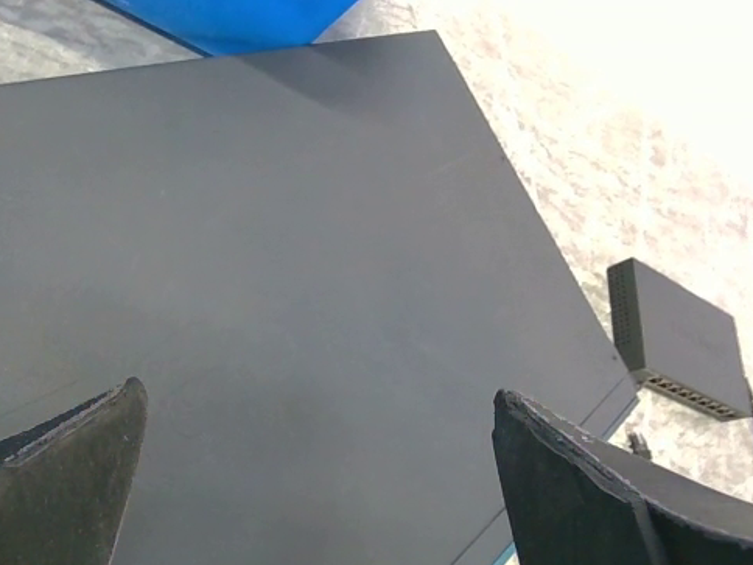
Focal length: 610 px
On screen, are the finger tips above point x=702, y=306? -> no
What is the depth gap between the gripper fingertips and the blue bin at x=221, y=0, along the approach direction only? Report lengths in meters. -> 0.241
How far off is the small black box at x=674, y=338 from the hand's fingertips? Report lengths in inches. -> 17.6
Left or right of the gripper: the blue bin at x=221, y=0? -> left
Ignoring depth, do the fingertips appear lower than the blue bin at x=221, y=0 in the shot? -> yes
